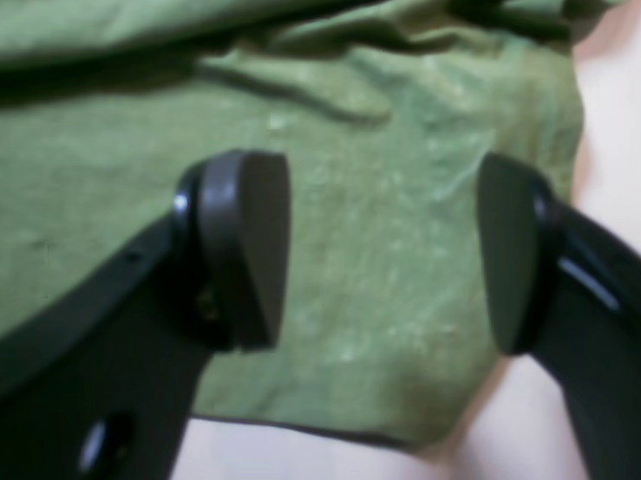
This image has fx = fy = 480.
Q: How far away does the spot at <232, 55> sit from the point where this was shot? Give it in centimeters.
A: The depth is 21.0 cm.
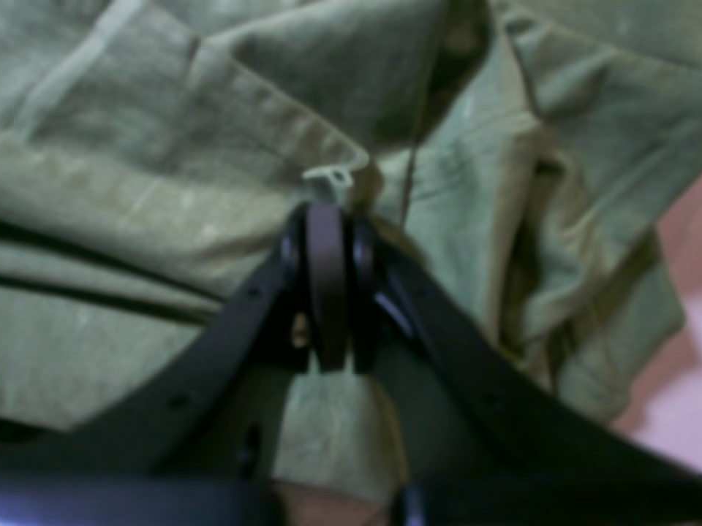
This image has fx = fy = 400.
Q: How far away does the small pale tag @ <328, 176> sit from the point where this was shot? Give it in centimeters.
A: The depth is 11.4 cm.
